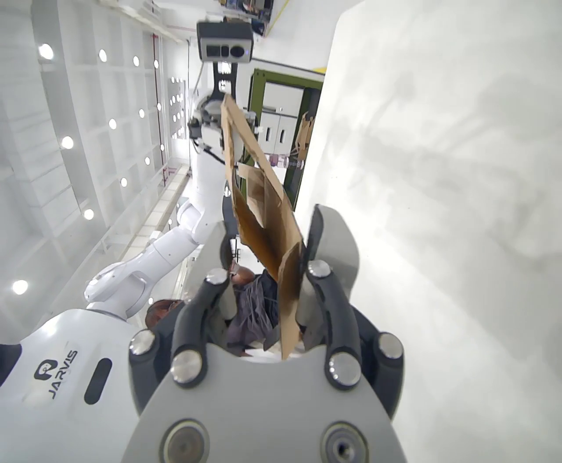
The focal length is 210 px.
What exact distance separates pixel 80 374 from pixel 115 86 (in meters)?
6.636

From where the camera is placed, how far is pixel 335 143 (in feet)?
1.603

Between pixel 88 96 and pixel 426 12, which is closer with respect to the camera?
pixel 426 12

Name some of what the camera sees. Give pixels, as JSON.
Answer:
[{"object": "carton", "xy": [263, 211]}]

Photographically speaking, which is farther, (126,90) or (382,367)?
(126,90)

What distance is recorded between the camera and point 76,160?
4179 mm

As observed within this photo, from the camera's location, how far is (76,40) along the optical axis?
3.501 metres

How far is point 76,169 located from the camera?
4.239 metres

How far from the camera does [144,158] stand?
6.294m

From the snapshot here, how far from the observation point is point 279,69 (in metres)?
0.854

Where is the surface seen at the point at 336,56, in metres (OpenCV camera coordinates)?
(0.150, -0.401, 0.499)

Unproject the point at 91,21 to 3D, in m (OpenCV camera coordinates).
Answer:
(-3.683, -3.956, 3.704)

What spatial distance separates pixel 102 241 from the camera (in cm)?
472.8

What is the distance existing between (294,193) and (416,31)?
0.979m

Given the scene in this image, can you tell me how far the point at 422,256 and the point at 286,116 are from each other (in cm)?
103.1

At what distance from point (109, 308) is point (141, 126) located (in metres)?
7.103

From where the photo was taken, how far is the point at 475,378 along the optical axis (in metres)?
0.180

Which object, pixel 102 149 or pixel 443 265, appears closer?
pixel 443 265
